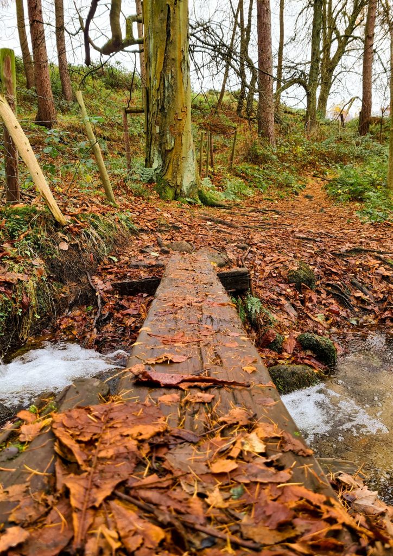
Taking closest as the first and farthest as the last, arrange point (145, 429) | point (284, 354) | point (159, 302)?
point (145, 429), point (159, 302), point (284, 354)

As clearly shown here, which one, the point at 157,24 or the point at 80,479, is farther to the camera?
the point at 157,24

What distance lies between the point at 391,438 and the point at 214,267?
2554 mm

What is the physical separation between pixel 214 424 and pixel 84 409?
0.56 meters

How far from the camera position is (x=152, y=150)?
24.1 feet

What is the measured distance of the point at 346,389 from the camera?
3.25 metres

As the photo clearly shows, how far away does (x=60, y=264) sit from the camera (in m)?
4.11

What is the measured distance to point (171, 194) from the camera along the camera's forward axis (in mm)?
7242

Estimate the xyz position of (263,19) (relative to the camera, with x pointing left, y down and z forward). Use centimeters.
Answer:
(-235, -907, 1105)

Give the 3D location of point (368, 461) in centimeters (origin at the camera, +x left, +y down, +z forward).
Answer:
(-129, 138, 236)

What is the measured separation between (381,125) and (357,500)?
1992cm

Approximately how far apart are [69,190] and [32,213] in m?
0.91

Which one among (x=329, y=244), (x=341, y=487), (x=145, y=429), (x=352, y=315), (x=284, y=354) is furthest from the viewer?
(x=329, y=244)

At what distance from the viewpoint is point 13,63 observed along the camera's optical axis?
3.87m

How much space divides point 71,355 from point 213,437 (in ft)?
8.22

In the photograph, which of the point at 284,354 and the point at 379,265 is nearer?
the point at 284,354

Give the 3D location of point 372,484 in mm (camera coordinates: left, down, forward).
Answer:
(-1201, 1412, 2150)

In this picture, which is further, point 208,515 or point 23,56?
point 23,56

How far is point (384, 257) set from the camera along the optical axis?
18.1ft

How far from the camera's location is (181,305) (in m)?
2.74

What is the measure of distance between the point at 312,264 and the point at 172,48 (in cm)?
538

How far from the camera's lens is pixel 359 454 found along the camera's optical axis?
2430 mm

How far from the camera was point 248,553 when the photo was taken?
844mm
